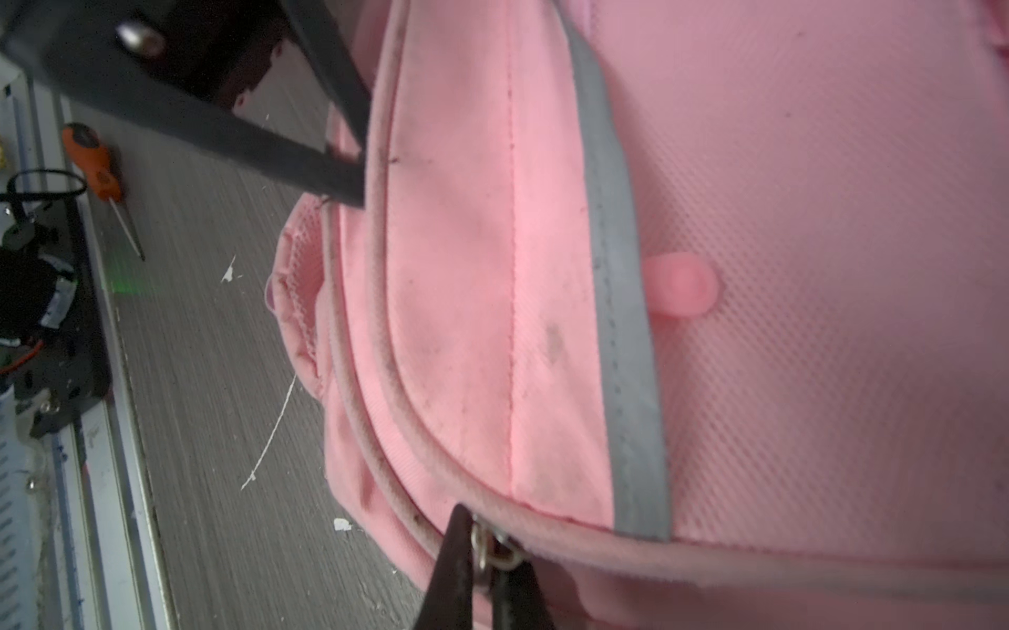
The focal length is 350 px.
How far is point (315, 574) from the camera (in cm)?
19.7
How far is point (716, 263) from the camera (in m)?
0.07
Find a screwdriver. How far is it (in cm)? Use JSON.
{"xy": [92, 160], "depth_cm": 30.8}
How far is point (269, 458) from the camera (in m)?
0.22
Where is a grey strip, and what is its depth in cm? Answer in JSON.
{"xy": [616, 273], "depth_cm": 7.2}
